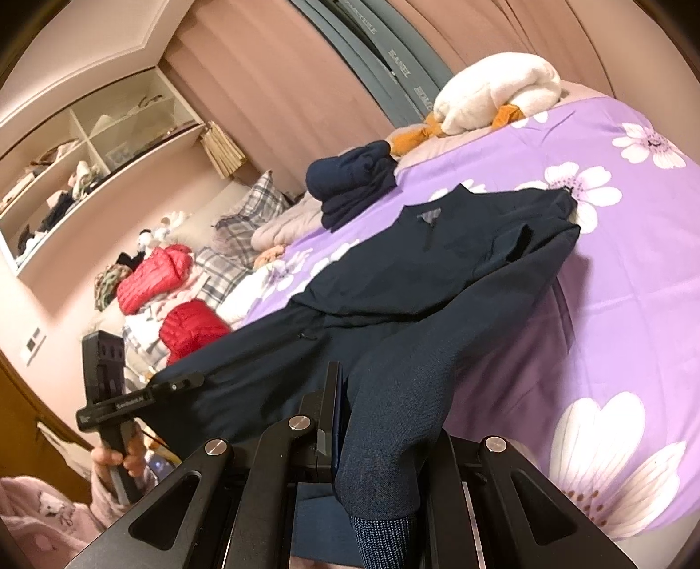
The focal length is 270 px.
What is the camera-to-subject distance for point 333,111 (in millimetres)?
1316

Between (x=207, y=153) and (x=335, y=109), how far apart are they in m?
0.99

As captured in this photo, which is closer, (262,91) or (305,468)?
(305,468)

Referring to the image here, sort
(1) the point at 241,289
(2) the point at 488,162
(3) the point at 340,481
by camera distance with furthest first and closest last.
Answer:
(1) the point at 241,289 → (2) the point at 488,162 → (3) the point at 340,481

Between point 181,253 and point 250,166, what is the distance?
3.278 ft

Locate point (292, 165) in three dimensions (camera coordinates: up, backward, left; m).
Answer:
(0.784, -1.653, 0.372)

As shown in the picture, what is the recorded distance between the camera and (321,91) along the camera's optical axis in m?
1.24

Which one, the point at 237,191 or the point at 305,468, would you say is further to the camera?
the point at 237,191

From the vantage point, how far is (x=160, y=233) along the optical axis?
1.35m

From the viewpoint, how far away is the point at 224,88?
1319mm

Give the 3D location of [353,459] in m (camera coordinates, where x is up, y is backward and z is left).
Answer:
(-0.047, -0.064, -0.001)

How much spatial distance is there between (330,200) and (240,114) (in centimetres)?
119.5

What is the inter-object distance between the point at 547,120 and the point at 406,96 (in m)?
0.89

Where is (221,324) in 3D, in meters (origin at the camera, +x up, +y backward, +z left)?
(-0.128, -0.836, 0.426)

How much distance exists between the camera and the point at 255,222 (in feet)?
4.54

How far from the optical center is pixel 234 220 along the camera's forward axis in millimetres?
1253

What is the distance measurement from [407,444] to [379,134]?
1.56 metres

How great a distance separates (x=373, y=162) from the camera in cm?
80.4

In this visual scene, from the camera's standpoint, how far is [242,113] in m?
1.44

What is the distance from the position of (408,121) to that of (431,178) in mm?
787

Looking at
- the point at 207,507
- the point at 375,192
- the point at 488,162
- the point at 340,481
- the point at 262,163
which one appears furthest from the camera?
the point at 262,163

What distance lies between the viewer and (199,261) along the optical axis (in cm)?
113.6

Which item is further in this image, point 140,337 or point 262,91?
point 262,91
